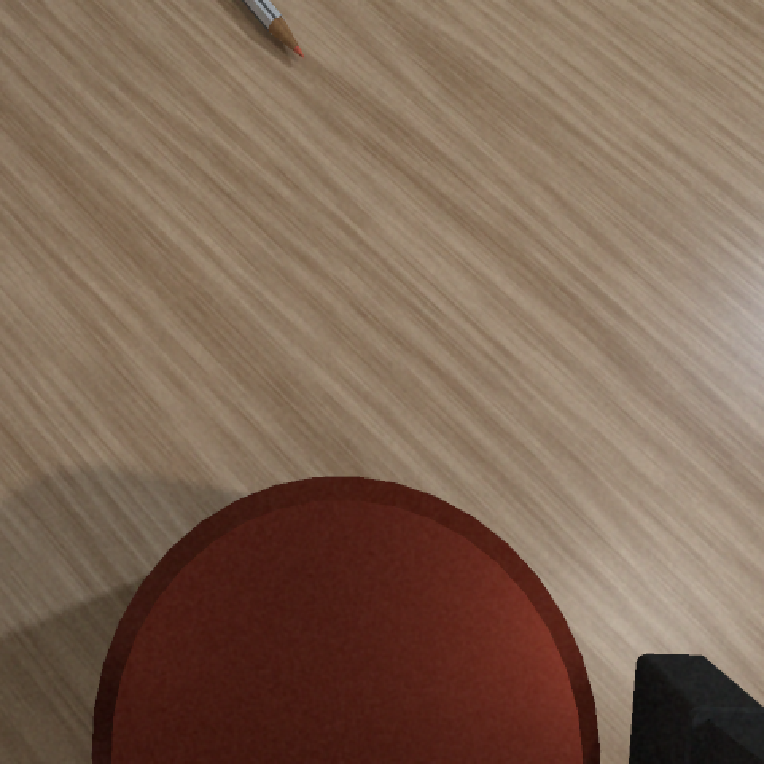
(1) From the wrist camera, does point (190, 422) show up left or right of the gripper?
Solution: Left.
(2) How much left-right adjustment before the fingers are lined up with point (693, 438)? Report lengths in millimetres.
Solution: Right by 123 millimetres.
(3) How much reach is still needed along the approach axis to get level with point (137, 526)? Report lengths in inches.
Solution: About 4.1 inches.
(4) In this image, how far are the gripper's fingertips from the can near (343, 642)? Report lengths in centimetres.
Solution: About 2.1 centimetres.
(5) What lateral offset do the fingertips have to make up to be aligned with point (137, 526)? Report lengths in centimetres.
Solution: Left by 4.7 centimetres.
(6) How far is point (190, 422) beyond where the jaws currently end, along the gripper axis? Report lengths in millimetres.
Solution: About 114 millimetres.
